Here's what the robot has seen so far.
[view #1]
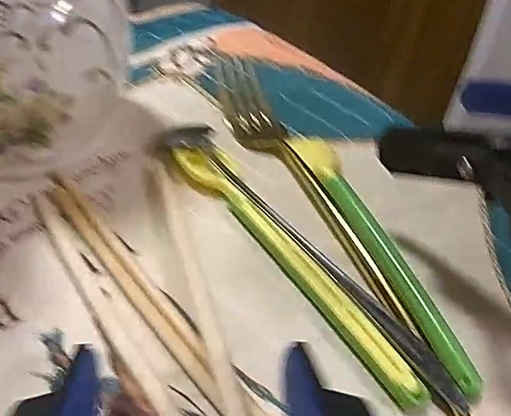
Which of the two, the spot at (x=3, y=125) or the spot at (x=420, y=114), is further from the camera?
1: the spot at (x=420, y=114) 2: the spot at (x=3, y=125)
1: the spot at (x=420, y=114)
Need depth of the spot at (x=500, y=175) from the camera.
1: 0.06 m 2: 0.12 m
2: 0.12 m
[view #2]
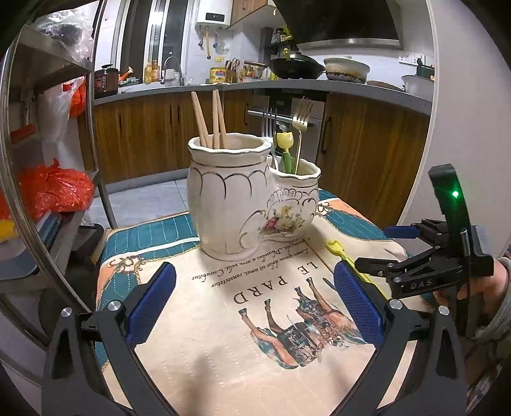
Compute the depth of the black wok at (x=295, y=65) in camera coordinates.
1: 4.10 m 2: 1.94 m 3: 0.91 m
3: 0.91 m
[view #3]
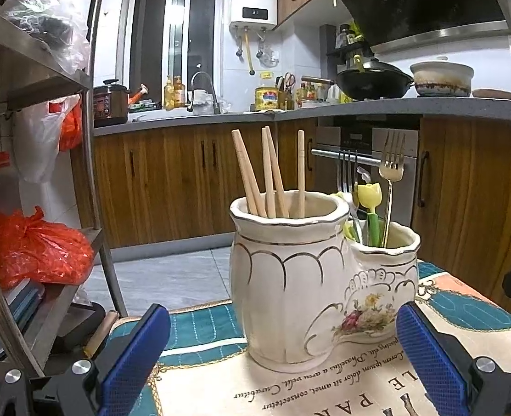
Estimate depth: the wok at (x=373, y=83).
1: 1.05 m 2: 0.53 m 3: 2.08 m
1: 1.05 m
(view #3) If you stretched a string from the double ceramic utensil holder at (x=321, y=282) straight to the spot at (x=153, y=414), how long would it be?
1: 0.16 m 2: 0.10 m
1: 0.16 m
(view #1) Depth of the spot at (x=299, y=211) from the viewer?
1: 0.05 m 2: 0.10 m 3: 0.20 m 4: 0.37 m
3: 0.20 m
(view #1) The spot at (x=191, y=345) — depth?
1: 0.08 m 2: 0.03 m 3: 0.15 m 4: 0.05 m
3: 0.15 m
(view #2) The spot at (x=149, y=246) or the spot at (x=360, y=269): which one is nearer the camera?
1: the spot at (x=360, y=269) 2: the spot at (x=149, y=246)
1: the spot at (x=360, y=269)
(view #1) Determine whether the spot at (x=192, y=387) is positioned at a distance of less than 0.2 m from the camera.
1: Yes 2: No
1: Yes
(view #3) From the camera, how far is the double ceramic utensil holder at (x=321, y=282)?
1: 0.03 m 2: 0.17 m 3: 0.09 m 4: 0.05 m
2: 0.17 m
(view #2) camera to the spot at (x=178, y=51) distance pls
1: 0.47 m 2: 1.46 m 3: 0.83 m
2: 1.46 m
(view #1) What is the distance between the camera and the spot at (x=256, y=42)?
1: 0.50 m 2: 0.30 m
2: 0.30 m
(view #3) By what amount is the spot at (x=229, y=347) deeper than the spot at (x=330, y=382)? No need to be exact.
0.05 m
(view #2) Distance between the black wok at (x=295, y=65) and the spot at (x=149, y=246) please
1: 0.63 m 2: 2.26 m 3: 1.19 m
3: 1.19 m
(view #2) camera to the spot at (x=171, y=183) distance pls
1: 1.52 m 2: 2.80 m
1: 1.52 m
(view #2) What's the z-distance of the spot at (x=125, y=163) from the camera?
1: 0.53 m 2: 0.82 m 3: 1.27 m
3: 1.27 m
